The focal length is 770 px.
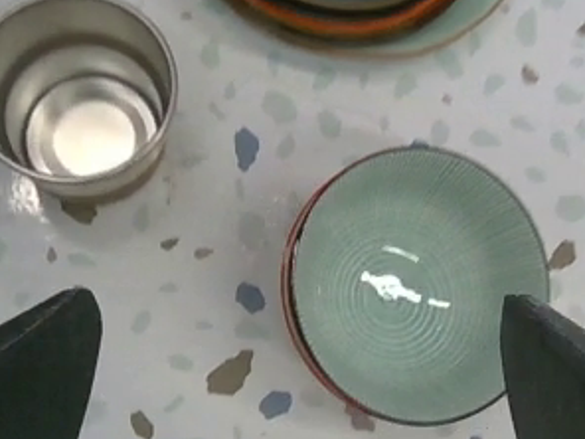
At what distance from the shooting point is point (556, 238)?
0.404 m

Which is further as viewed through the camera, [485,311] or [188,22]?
[188,22]

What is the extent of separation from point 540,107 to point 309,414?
205mm

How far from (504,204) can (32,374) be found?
0.246m

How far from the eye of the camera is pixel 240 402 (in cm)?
36.5

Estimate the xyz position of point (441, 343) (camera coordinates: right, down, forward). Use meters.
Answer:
(0.066, 0.054, 0.340)

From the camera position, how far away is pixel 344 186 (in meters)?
0.324

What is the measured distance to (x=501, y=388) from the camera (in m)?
0.312

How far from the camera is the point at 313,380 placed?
373mm

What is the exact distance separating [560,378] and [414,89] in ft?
1.014

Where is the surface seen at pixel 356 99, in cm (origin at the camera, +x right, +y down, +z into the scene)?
(3.4, -6.2, 39.9)

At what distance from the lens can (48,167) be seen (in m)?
0.369

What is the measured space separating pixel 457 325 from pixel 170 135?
0.539 feet

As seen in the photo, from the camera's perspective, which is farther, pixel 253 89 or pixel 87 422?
pixel 253 89

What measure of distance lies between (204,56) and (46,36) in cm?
8.6

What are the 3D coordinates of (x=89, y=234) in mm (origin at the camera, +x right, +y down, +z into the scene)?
(-94, 7, 367)

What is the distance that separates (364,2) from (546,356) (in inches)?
10.31

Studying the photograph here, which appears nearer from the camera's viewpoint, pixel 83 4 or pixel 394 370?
pixel 83 4

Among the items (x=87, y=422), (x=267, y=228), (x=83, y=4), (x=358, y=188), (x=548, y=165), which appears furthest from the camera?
(x=548, y=165)

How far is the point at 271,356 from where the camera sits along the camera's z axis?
14.60 inches

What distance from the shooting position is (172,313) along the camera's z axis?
0.367 m

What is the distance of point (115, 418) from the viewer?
0.356 metres

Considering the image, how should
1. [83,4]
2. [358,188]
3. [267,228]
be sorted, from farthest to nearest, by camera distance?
[267,228], [358,188], [83,4]
